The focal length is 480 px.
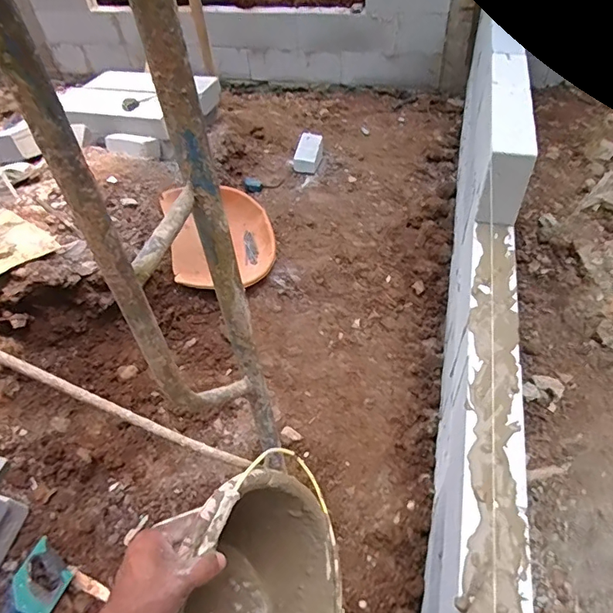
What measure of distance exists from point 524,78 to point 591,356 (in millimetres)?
892

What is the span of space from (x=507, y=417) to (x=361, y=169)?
6.056ft

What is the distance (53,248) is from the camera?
1.492m

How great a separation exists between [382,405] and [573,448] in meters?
0.559

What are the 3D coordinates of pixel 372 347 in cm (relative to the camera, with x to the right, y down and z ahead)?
(23.2, 14.2, 166.3)

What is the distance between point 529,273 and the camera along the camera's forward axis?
194.2 centimetres

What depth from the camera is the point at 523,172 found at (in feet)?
3.772

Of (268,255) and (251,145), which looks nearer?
(268,255)

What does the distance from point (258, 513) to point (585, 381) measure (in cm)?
122.2

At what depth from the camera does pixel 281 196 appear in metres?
2.254

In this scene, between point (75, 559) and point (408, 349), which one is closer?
point (75, 559)

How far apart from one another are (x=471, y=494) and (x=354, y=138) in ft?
7.749

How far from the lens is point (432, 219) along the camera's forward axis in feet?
7.076

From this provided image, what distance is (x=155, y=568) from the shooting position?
462 millimetres

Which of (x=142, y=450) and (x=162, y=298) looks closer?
(x=142, y=450)

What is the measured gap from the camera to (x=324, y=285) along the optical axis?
6.165ft

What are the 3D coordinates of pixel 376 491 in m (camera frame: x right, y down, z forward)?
(0.196, 0.517, 1.327)

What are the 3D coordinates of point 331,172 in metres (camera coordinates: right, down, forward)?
(0.129, -0.685, 2.443)

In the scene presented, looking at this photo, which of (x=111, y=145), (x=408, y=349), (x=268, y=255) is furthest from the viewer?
(x=111, y=145)

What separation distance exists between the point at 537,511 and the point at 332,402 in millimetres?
641

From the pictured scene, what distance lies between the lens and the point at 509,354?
969 millimetres

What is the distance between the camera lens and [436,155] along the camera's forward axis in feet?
8.591

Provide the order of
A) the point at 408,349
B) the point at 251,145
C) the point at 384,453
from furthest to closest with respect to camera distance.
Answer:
the point at 251,145 > the point at 408,349 > the point at 384,453
